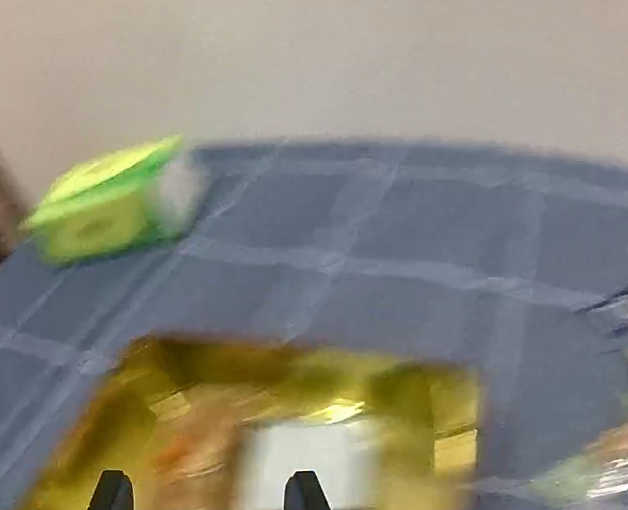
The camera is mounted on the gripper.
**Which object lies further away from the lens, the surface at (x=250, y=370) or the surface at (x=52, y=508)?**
It's the surface at (x=250, y=370).

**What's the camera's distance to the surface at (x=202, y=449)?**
225 mm or so.

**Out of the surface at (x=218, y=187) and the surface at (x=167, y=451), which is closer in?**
The surface at (x=167, y=451), by the look of it.

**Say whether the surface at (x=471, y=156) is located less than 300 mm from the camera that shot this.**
no

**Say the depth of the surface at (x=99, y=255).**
432 mm or so.

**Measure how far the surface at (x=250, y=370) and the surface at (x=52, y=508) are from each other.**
Straight line: 120 mm.

